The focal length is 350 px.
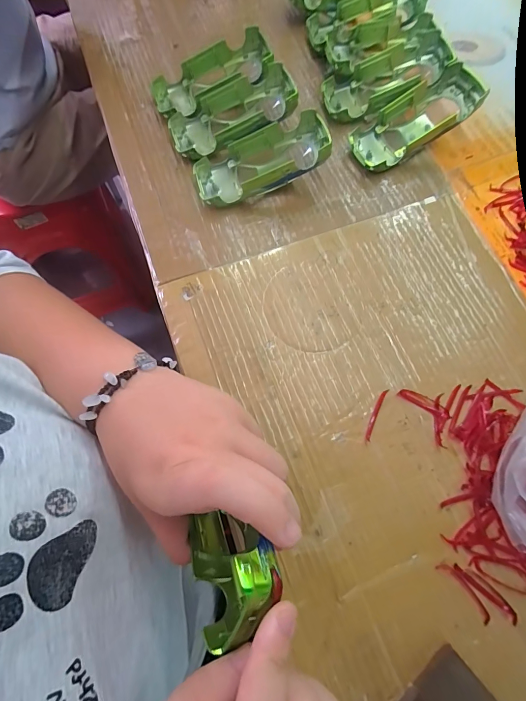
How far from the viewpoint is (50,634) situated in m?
0.18

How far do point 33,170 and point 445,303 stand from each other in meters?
0.73

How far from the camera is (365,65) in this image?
1.244 feet

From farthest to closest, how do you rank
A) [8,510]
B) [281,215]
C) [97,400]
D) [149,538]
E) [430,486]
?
[281,215]
[430,486]
[149,538]
[97,400]
[8,510]

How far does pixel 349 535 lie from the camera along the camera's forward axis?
0.26m

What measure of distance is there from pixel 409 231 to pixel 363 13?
0.981 ft

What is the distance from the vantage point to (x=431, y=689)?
22.5 centimetres

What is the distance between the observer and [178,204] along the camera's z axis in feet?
1.16

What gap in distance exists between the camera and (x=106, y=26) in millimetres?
428

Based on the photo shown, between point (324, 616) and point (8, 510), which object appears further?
point (324, 616)

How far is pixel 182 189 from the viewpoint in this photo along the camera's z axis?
0.36 m

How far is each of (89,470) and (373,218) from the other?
1.075ft

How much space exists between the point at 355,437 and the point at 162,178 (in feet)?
1.07

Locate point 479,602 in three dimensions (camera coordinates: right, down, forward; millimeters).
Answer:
(152, 177, 244)

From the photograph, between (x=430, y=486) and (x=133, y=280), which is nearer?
(x=430, y=486)

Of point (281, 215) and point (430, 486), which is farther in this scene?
point (281, 215)

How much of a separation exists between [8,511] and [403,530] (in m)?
0.25

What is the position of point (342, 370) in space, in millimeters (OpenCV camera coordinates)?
(68, 17, 297)

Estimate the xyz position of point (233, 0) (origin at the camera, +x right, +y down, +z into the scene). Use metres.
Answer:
(-0.039, -0.460, 0.457)

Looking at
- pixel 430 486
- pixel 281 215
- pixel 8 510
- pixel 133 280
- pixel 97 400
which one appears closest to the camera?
pixel 8 510

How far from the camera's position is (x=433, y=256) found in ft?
1.11

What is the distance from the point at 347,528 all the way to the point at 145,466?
164 millimetres

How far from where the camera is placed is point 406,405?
0.941 ft
